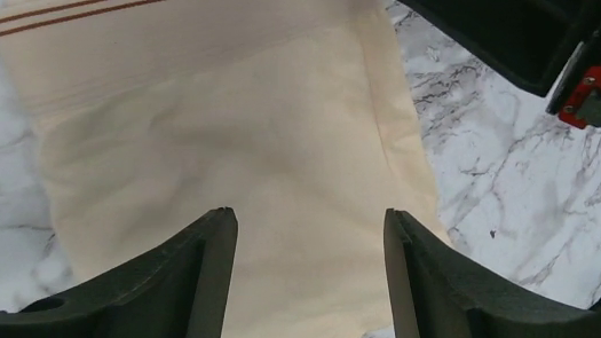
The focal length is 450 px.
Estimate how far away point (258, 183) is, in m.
0.215
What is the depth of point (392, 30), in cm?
23.7
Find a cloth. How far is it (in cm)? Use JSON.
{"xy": [231, 78], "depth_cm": 19.8}
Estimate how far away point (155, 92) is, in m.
0.180
